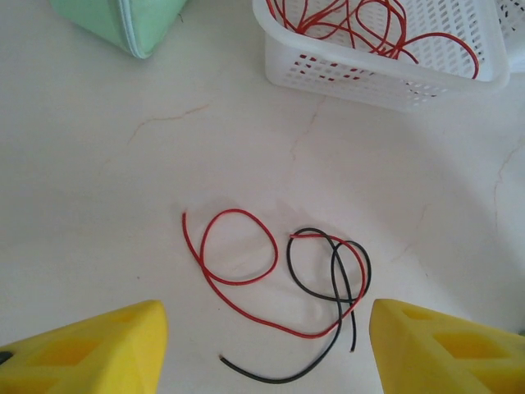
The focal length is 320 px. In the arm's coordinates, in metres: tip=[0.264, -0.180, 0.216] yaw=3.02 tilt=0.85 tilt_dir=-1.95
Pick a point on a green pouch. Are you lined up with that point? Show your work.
Green pouch: pixel (135, 25)
Where the gripper would land if lowered straight down: (202, 319)
Error right in the image ≈ -0.078 m
Error up in the image ≈ 0.235 m
Image right, in the arm's axes = (cos(yaw), sin(yaw)) = (cos(3.02), sin(3.02)) = (-0.993, 0.121)
Image up, in the arm's axes = (-sin(yaw), cos(yaw)) = (-0.121, -0.993)
Move = error right * image right + error up * image up = -0.078 * (-0.993, 0.121) + 0.235 * (-0.121, -0.993) = (0.049, -0.243) m
Goal = tip + move = (0.264, -0.180) + (0.049, -0.243) = (0.313, -0.423) m
Length of the move = sqrt(0.049^2 + (-0.243)^2) = 0.248 m
Lined up (within 0.02 m)? 0.248 >= 0.02, so no
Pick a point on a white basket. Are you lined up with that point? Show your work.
White basket: pixel (294, 61)
Where the gripper would land if lowered straight down: (202, 319)
Error right in the image ≈ 0.065 m
Error up in the image ≈ 0.227 m
Image right, in the arm's axes = (cos(yaw), sin(yaw)) = (cos(3.02), sin(3.02)) = (-0.993, 0.121)
Image up, in the arm's axes = (-sin(yaw), cos(yaw)) = (-0.121, -0.993)
Move = error right * image right + error up * image up = 0.065 * (-0.993, 0.121) + 0.227 * (-0.121, -0.993) = (-0.092, -0.218) m
Goal = tip + move = (0.264, -0.180) + (-0.092, -0.218) = (0.172, -0.398) m
Length of the move = sqrt((-0.092)^2 + (-0.218)^2) = 0.237 m
Lined up (within 0.02 m)? 0.237 >= 0.02, so no
